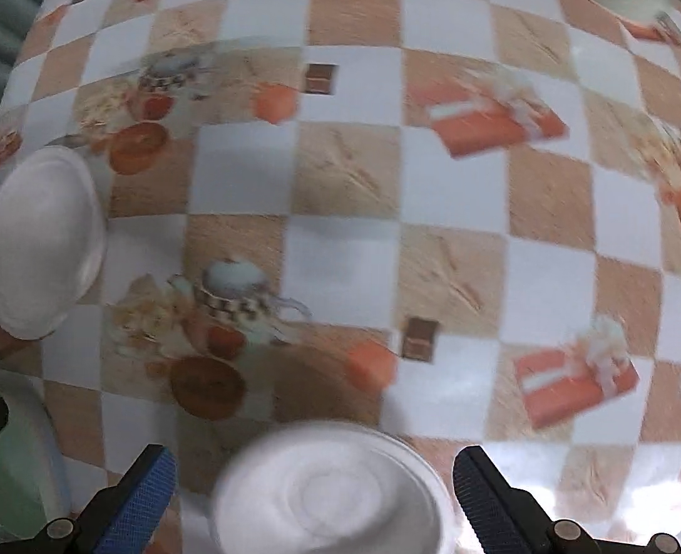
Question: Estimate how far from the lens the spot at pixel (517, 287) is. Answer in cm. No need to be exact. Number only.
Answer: 22

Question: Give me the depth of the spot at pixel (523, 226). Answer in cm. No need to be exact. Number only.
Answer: 22

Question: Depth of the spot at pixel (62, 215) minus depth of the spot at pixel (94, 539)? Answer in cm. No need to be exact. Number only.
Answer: 19

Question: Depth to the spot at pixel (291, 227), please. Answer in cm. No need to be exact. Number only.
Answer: 23

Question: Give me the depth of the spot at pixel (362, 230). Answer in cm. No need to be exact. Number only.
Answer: 23

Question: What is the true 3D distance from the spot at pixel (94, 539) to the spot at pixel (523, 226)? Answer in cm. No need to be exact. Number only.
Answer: 25

